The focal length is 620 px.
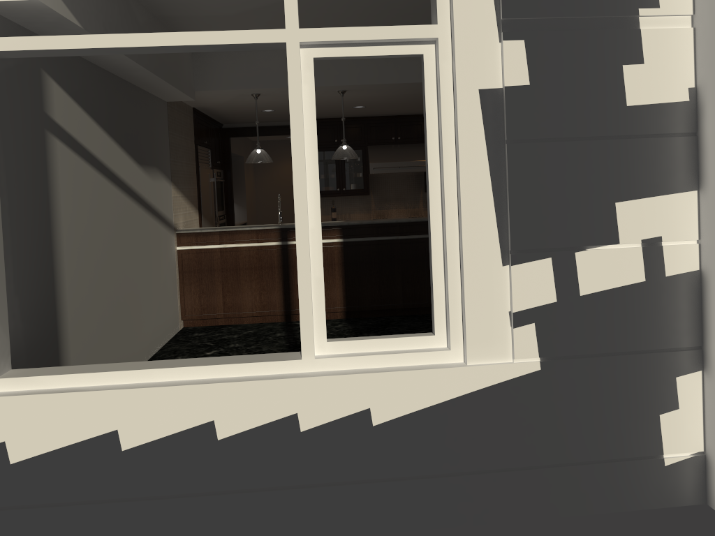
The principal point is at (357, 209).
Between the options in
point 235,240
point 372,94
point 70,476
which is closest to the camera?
point 70,476

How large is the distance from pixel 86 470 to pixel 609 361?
2.56 m

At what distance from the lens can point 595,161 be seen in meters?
3.01

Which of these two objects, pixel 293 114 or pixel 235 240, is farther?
pixel 235 240

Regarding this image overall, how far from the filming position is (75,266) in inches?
162

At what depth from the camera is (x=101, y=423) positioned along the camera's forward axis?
288cm

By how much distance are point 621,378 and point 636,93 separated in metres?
1.41

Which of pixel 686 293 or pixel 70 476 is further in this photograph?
pixel 686 293

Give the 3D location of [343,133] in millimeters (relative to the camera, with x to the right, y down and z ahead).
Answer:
(-156, -875, 7081)

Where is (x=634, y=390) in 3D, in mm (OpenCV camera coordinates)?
(1377, 899, 3067)

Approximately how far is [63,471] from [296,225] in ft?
5.17

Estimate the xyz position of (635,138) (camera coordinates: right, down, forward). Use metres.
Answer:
(1.37, -0.35, 3.03)

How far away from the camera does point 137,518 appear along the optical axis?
114 inches

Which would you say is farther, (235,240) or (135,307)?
(235,240)

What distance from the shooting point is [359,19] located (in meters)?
5.59

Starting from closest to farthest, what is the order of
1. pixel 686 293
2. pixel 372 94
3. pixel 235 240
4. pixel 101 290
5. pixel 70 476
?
pixel 70 476
pixel 686 293
pixel 101 290
pixel 235 240
pixel 372 94

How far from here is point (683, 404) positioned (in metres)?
3.09

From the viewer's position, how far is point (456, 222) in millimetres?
3036

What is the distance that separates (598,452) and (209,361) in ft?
6.50

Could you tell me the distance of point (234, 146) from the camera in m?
10.9

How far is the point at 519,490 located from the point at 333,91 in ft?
16.6

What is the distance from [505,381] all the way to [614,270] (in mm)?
765

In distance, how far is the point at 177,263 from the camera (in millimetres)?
6775
